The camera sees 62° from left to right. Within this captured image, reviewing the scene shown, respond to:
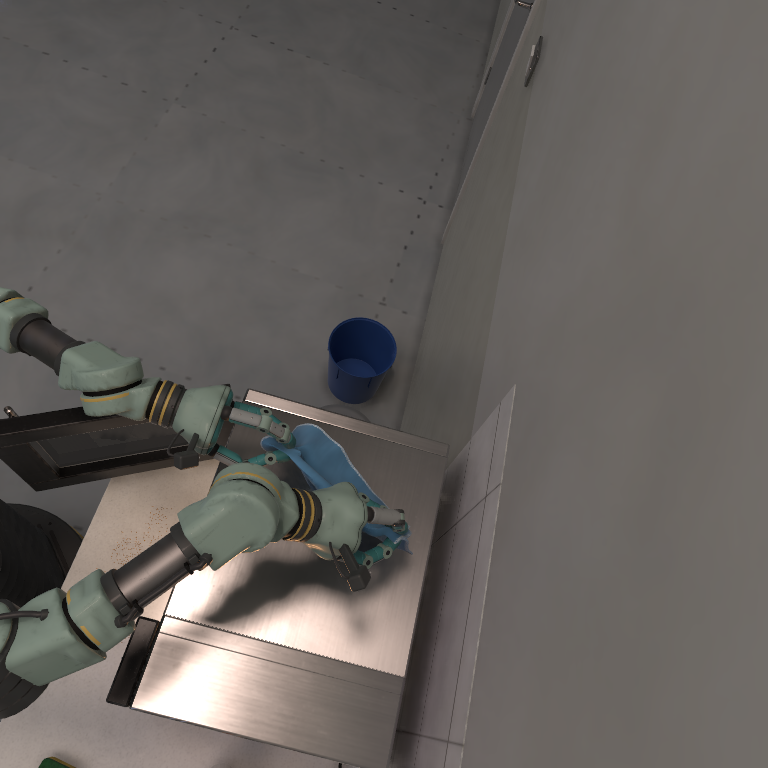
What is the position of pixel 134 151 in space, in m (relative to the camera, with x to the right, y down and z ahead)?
(-1.082, -1.008, 2.755)

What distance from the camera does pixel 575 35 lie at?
46.24 inches

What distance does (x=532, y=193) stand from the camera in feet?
3.793

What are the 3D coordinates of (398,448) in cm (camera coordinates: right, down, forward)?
(2.4, 10.7, 105.4)

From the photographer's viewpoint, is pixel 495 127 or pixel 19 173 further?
pixel 19 173

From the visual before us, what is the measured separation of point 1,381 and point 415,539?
73.19 inches

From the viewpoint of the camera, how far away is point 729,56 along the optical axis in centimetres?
51.3

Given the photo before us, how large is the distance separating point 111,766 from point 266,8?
11.321 ft

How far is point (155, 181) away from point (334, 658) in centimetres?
237.4

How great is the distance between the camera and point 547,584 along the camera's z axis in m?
0.578

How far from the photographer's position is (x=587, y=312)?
2.226 feet

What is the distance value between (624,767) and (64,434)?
91.4cm

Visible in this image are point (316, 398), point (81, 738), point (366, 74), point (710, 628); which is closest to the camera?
point (710, 628)

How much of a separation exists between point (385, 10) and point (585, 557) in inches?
145.03

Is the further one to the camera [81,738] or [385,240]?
[385,240]

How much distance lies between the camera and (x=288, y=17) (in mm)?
3315

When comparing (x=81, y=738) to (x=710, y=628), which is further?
(x=81, y=738)

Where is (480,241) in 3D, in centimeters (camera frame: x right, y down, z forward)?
(25.2, -37.2, 166.0)

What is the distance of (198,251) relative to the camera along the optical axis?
8.480 ft

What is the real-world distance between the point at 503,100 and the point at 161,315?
4.757ft

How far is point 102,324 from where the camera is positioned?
2.371 m

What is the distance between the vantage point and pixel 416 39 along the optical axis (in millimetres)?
3413

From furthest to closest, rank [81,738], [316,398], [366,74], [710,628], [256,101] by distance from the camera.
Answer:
[366,74] > [256,101] > [316,398] > [81,738] > [710,628]
